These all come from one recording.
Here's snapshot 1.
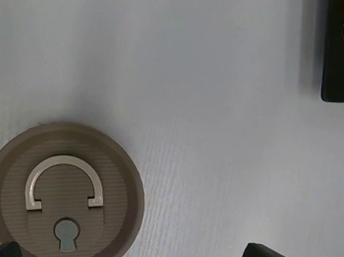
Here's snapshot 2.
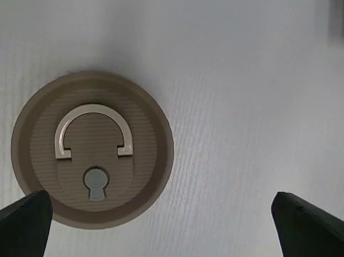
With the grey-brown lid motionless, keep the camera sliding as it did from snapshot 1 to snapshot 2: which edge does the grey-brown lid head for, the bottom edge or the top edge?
the top edge
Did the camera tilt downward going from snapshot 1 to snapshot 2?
yes
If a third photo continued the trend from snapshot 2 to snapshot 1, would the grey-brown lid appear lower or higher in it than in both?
lower
